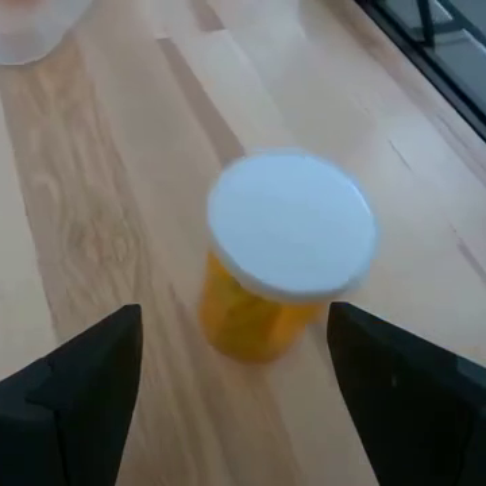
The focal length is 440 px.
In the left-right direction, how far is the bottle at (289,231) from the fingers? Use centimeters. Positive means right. +1.4
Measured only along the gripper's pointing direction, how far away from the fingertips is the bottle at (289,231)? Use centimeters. 1.7
